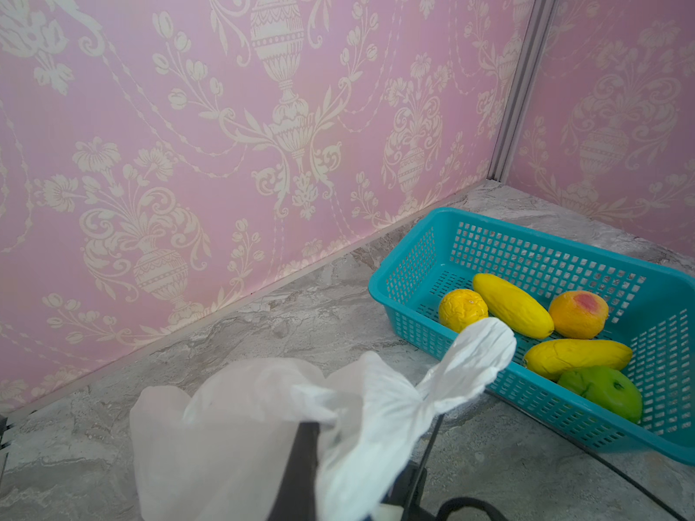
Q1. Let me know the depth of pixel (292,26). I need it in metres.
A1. Its depth is about 0.423 m.

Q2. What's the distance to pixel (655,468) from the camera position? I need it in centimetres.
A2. Its depth is about 36.6 cm.

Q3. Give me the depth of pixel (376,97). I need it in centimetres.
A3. It's about 56.7 cm away.

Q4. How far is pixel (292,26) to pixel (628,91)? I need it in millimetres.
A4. Roughly 681 mm in a straight line.

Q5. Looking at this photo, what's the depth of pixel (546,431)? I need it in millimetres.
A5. Estimated at 396 mm.

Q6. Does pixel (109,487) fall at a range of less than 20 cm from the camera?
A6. no

